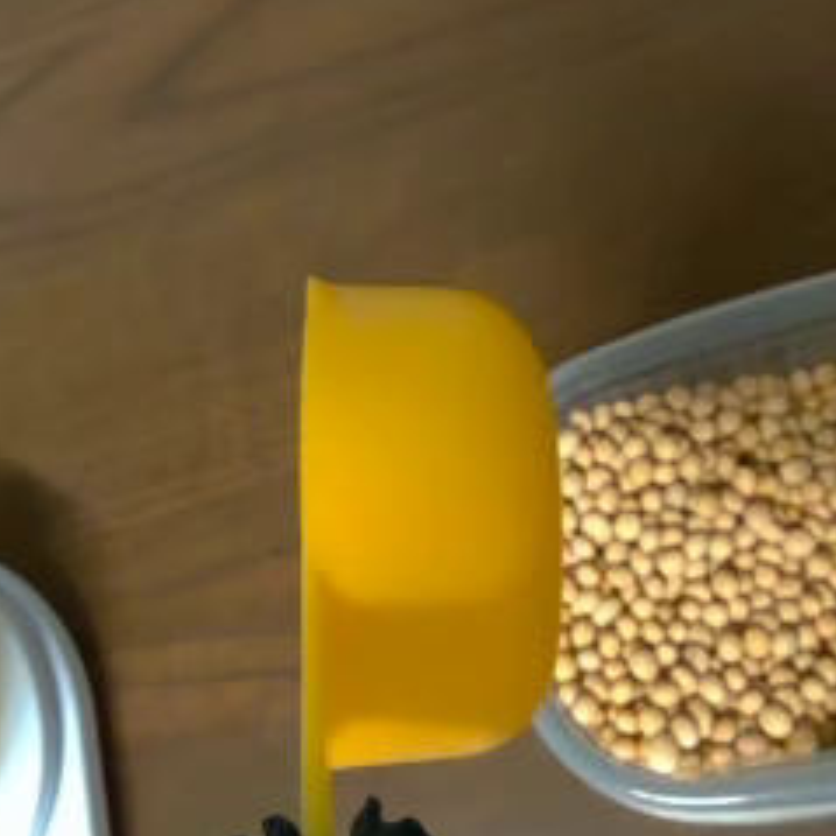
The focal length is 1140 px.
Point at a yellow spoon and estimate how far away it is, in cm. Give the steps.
Pixel: (428, 418)
Endpoints: (302, 585), (557, 585)
Size in the image = 557 - 302 = 255 px
True size ≈ 2.5 cm
Distance from the camera = focal length × true size / size in the image = 1140 × 2.5 / 255 = 11.2 cm
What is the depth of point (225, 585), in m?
0.387
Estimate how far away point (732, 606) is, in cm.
27.0
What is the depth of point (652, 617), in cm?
27.2
